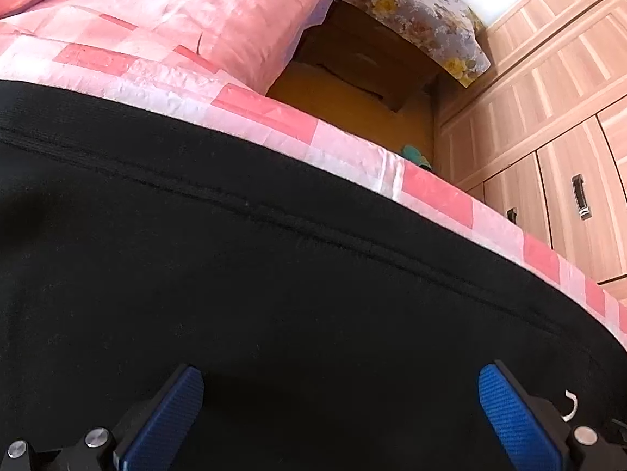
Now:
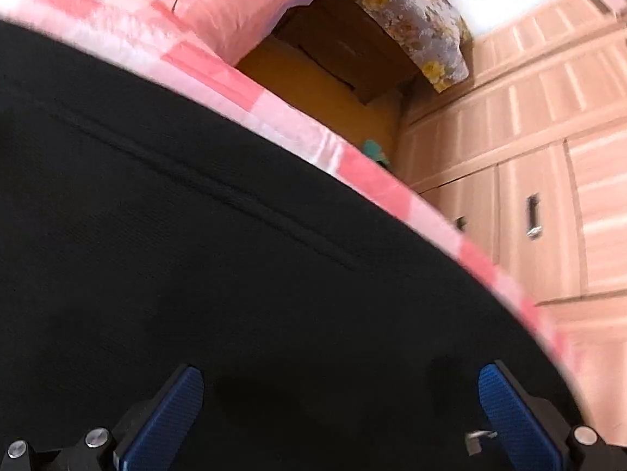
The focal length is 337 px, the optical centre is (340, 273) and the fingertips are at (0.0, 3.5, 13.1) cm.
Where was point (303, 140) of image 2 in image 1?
[365, 165]
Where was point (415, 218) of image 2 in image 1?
[478, 223]
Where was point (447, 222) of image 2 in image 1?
[504, 221]
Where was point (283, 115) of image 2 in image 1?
[342, 143]
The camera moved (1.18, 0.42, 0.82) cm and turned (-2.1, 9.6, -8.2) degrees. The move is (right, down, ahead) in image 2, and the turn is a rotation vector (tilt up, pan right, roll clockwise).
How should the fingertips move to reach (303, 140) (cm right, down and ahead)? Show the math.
In image 1: (365, 165)
Lens distortion: too large to triangulate
Depth by eye ≈ 15.8 cm
Right of the camera ≈ -1.9 cm
Down from the camera ≈ -6.6 cm
From the fingertips = (right, down, depth) − fingertips = (-1.9, -6.6, 15.8) − (0.0, 3.5, 13.1) = (-1.9, -10.1, 2.7) cm
If I closed now, would that point be between the fingertips? no
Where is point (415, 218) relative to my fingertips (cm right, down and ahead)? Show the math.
In image 1: (478, 223)
Lens distortion: too large to triangulate
Depth by eye ≈ 19.9 cm
Right of the camera ≈ 4.5 cm
Down from the camera ≈ -3.4 cm
From the fingertips = (right, down, depth) − fingertips = (4.5, -3.4, 19.9) − (0.0, 3.5, 13.1) = (4.5, -6.9, 6.8) cm
If I closed now, would that point be between the fingertips? no
